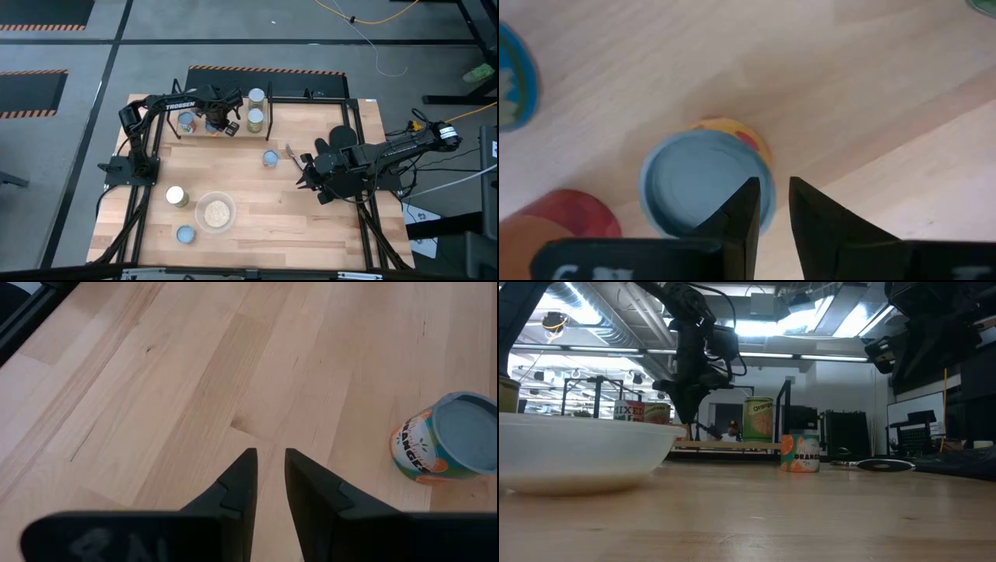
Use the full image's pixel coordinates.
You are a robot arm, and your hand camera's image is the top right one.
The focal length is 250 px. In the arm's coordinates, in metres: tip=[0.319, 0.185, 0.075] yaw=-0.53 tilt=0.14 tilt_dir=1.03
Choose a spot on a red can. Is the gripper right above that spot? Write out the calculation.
Red can: at (570, 222)
Spot straight below the gripper: (767, 163)
Offset right in the image ≈ -0.107 m
Offset up in the image ≈ -0.028 m
Image right, in the arm's axes = (cos(yaw), sin(yaw)) = (cos(-0.53), sin(-0.53)) = (0.863, -0.506)
Image up, in the arm's axes = (-sin(yaw), cos(yaw)) = (0.506, 0.863)
Move = offset right × image right + offset up × image up = -0.107 × (0.863, -0.506) + (-0.028) × (0.506, 0.863) = (-0.107, 0.030) m
Target = tip + move = (0.319, 0.185) + (-0.107, 0.030) = (0.212, 0.215) m
Distance to move = √((-0.107)² + 0.030²) = 0.111 m
Lined up (within 0.02 m)? 0.111 ≥ 0.02, so no
